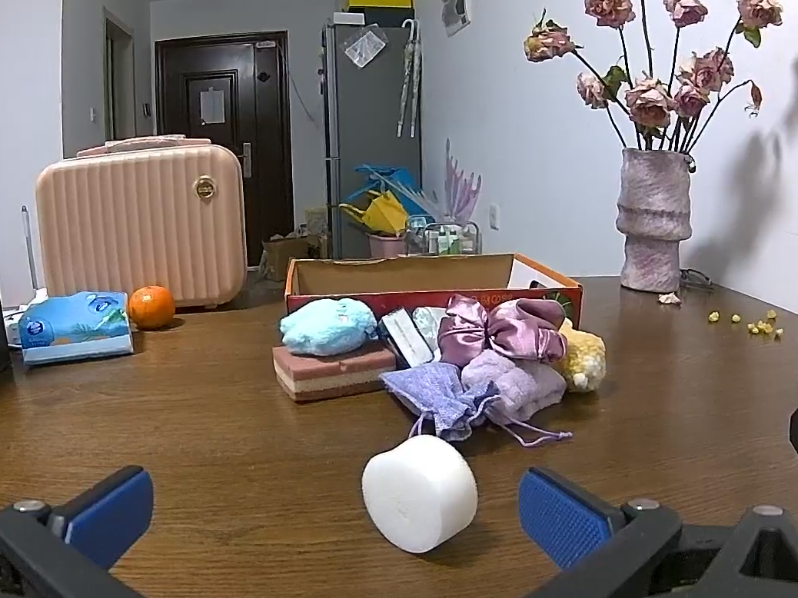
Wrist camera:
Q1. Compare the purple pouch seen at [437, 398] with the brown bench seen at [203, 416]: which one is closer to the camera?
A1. The purple pouch

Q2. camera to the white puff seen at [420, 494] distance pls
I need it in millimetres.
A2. 287 mm

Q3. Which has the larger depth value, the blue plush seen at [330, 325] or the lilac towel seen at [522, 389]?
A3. The blue plush

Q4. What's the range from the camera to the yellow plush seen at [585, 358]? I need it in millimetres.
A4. 472 mm

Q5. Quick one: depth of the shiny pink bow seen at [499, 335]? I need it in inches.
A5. 17.5 in

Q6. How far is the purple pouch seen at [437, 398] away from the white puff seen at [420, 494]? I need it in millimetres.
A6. 138 mm

